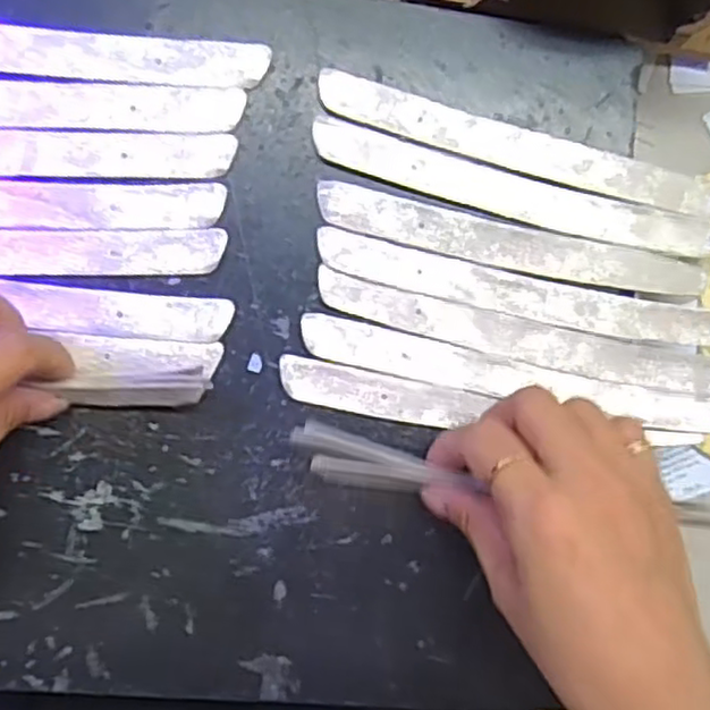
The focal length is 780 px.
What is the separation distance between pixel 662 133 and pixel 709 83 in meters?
0.035

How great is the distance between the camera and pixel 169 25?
0.320 m

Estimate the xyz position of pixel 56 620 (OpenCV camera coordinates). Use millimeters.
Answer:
(-123, 109, 321)

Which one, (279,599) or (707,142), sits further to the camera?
(707,142)

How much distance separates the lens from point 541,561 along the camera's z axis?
26.2 centimetres

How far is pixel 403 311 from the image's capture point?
33.3cm

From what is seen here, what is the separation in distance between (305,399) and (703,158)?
0.244 m

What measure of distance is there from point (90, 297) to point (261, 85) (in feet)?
0.372

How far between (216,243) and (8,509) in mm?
137

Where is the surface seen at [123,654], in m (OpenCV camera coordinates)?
(-0.097, 0.125, 0.326)

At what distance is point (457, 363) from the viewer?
33.7 cm

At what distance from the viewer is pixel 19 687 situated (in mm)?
322

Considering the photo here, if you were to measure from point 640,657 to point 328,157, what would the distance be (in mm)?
223

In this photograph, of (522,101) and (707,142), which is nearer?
(522,101)

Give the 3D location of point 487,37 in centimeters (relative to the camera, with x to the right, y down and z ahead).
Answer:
(5.7, -13.8, 33.6)

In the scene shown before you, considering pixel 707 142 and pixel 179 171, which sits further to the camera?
pixel 707 142

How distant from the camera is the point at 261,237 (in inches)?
12.93

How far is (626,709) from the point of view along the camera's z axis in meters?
0.253

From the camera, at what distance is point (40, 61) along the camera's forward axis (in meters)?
0.315

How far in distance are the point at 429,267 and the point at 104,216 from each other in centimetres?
13.7

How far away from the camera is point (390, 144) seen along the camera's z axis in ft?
1.086
